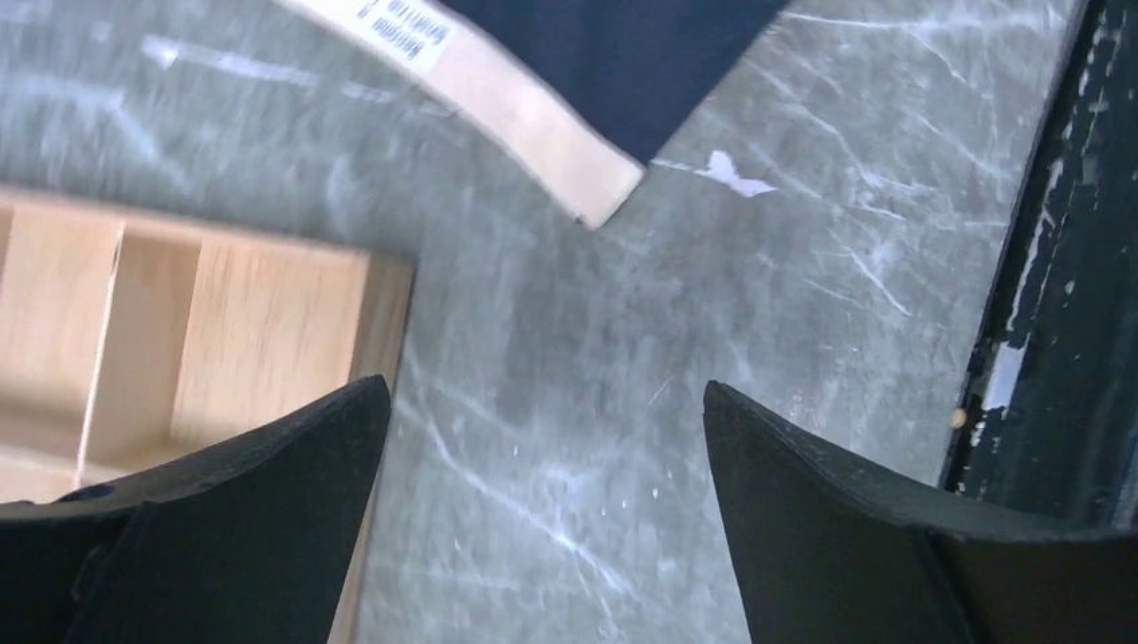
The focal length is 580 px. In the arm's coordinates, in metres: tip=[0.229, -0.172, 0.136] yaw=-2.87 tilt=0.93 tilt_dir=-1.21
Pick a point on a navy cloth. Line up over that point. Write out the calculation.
Navy cloth: at (634, 57)
Going straight down, the gripper lands at: (588, 372)
Gap right in the picture: about 0.020 m
Gap up in the picture: about 0.147 m
Picture right, in the arm's axes = (cos(yaw), sin(yaw)) = (cos(-2.87), sin(-2.87)) = (-0.963, -0.268)
Picture up, in the arm's axes = (-sin(yaw), cos(yaw)) = (0.268, -0.963)
Move = gap right * picture right + gap up * picture up = 0.020 * (-0.963, -0.268) + 0.147 * (0.268, -0.963) = (0.020, -0.147) m
New position = tip + move = (0.229, -0.172) + (0.020, -0.147) = (0.249, -0.319) m
Distance to move = sqrt(0.020^2 + (-0.147)^2) = 0.148 m
Already lined up (within 0.02 m)? 0.148 >= 0.02, so no
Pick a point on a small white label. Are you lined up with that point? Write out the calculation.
Small white label: at (408, 30)
Going straight down, the gripper lands at: (588, 372)
Gap right in the picture: about -0.089 m
Gap up in the picture: about 0.166 m
Picture right, in the arm's axes = (cos(yaw), sin(yaw)) = (cos(-2.87), sin(-2.87)) = (-0.963, -0.268)
Picture up, in the arm's axes = (-sin(yaw), cos(yaw)) = (0.268, -0.963)
Move = gap right * picture right + gap up * picture up = -0.089 * (-0.963, -0.268) + 0.166 * (0.268, -0.963) = (0.130, -0.136) m
New position = tip + move = (0.229, -0.172) + (0.130, -0.136) = (0.359, -0.308) m
Distance to move = sqrt(0.130^2 + (-0.136)^2) = 0.188 m
Lined up (within 0.02 m)? 0.188 >= 0.02, so no
